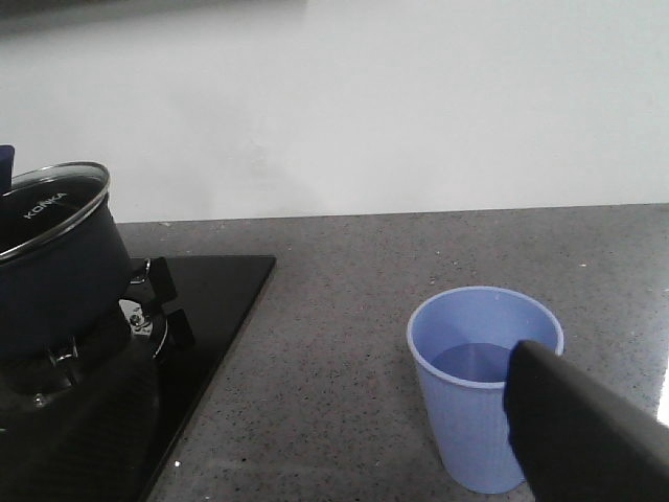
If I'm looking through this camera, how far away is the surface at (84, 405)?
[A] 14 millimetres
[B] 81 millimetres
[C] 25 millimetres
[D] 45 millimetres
[B] 81 millimetres
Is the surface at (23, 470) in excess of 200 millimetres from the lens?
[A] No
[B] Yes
[A] No
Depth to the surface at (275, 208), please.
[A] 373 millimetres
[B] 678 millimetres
[B] 678 millimetres
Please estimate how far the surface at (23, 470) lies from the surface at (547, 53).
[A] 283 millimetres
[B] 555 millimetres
[B] 555 millimetres
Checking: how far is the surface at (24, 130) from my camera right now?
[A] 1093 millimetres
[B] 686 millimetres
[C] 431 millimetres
[B] 686 millimetres
